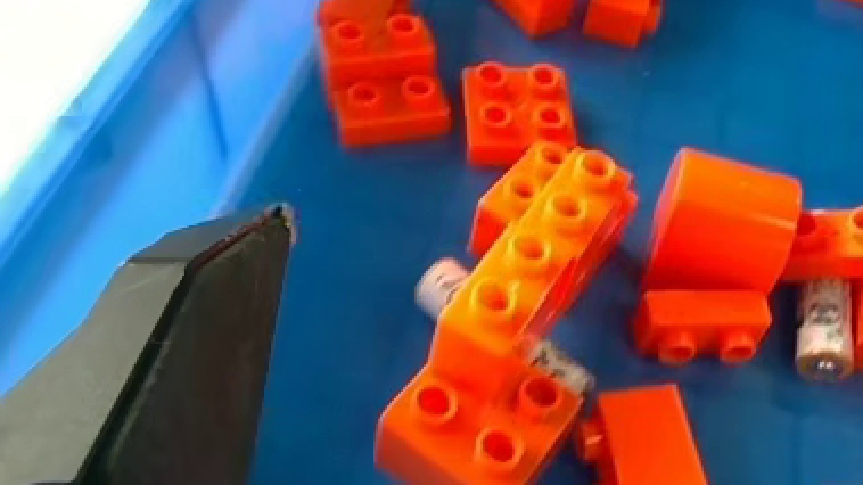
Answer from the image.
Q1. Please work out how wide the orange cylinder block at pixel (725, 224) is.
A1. about 3.2 centimeters

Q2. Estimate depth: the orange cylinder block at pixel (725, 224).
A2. about 20.7 centimeters

